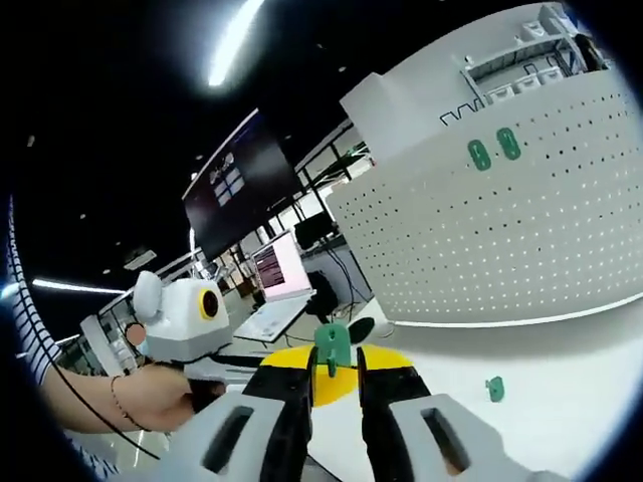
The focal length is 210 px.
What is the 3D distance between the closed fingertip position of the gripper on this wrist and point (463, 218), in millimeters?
273

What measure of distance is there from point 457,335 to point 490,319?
80mm

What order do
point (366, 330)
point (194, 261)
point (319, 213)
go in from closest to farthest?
point (366, 330) → point (319, 213) → point (194, 261)

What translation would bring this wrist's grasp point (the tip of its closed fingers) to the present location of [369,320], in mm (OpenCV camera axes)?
(91, 161, 466)

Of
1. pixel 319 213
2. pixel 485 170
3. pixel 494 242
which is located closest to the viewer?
pixel 485 170

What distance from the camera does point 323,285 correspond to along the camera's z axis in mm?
2761

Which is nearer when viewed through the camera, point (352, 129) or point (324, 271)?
point (324, 271)

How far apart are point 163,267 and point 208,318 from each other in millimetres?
6075

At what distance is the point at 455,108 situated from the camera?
1857 mm

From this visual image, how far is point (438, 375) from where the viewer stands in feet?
0.99

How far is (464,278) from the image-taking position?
0.33 m

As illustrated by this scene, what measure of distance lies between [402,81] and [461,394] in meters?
3.07

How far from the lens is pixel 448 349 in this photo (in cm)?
34.4

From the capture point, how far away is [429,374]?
0.32m

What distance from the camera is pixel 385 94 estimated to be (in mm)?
2252

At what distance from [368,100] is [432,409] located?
3178 millimetres

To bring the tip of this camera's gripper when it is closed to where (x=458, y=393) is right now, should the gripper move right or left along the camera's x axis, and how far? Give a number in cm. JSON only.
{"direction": "right", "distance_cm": 18.9}

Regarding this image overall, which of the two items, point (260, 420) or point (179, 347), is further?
point (179, 347)

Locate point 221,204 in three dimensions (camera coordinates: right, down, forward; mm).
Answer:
(-435, -166, 728)

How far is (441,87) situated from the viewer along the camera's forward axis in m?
1.81

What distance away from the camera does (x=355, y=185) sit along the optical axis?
41.5 cm

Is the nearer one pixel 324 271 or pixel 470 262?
pixel 470 262

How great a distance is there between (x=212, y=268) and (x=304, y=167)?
3560mm

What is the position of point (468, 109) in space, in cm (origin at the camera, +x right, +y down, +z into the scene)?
(160.2, -164.1, 176.4)

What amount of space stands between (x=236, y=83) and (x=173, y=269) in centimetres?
513.1

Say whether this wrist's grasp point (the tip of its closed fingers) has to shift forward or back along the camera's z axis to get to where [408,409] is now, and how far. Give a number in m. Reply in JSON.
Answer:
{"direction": "back", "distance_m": 0.079}

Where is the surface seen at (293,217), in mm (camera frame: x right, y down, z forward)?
(-1062, -783, 5487)
